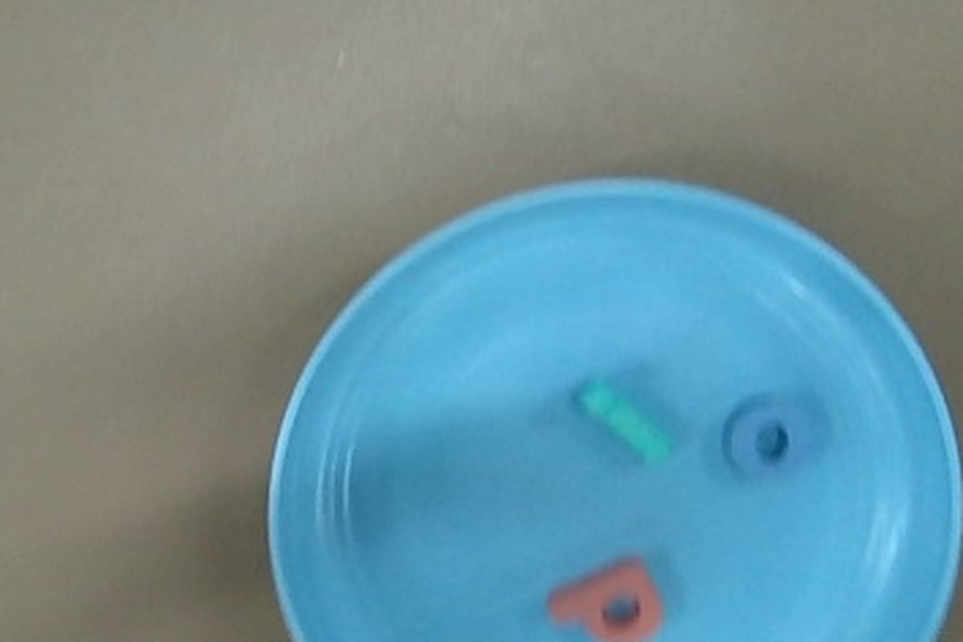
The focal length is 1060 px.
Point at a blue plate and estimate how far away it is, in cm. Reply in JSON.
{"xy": [618, 439], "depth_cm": 31.7}
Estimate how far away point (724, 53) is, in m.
0.30
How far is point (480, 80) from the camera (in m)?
0.31
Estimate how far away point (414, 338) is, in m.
0.31
